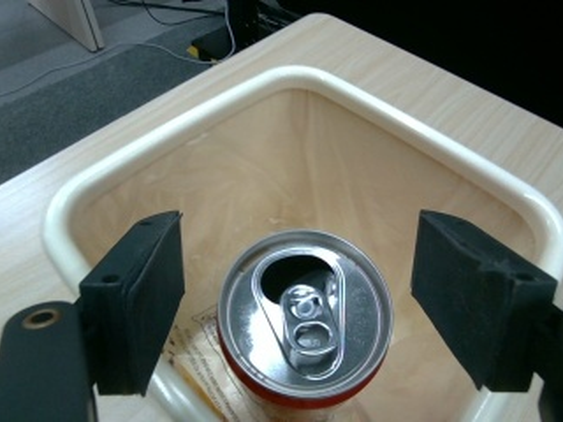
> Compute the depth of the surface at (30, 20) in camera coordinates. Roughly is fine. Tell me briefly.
About 161 centimetres.
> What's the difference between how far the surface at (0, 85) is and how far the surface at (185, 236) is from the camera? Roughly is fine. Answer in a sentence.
My estimate is 115 centimetres.
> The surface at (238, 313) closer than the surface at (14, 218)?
Yes
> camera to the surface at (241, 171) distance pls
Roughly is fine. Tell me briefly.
22 centimetres or so.
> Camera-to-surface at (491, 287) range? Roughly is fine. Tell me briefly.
Roughly 7 centimetres from the viewpoint.
